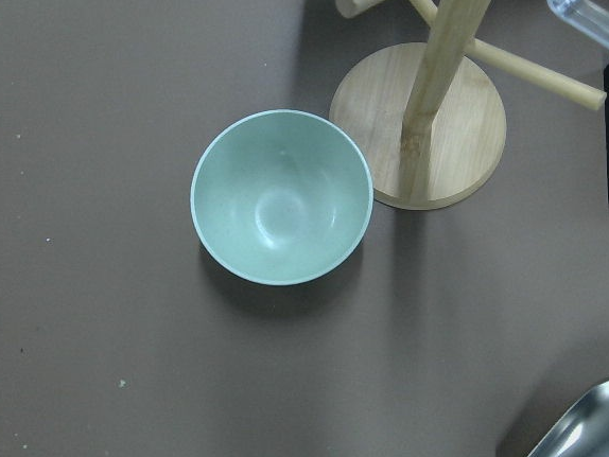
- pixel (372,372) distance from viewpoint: 38.5 cm
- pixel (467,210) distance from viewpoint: 41.0 cm
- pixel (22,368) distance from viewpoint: 40.0 cm
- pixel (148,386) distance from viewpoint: 39.2 cm
